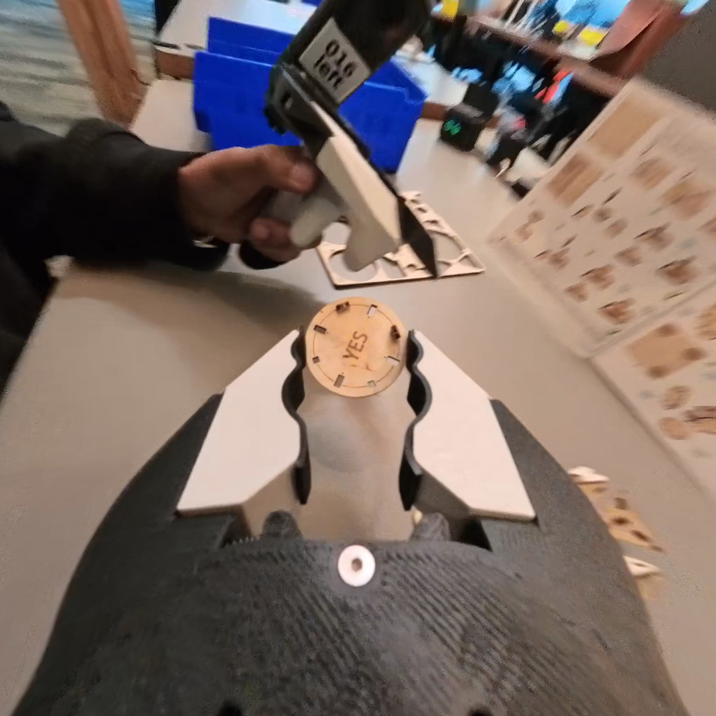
The surface at (115, 445) or the blue bin seen at (240, 100), which one's closer?
=> surface at (115, 445)
Let me check the distance from the blue bin seen at (240, 100) to the surface at (147, 43). (Unit: m) No need to be exact. Just the number.
=> 3.85
How do the surface at (34, 382) and the surface at (552, 89) compare, which is closer to the camera?
=> surface at (34, 382)
the depth at the surface at (16, 71)? (Unit: m) No need to be exact. Just the number.
=> 2.10
what is distance between the surface at (115, 445) and the surface at (149, 99)
(Unit: m) No need to be exact. Just the number.
=> 0.57
